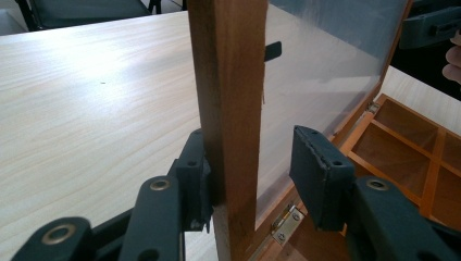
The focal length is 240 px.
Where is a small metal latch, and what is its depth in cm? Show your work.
Position in the image: (285, 225)
Edges: (275, 238), (299, 211)
Span in pixels = √((299 - 275)² + (238 - 211)²) = 36 px
Real span ≈ 2.0 cm
Distance = focal length · real span / span in pixels = 240 · 2.0 / 36 = 13.3 cm
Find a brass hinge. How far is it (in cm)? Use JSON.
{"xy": [373, 106], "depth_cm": 24.8}
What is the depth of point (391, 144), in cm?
21.8
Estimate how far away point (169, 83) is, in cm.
28.2
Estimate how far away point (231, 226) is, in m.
0.079
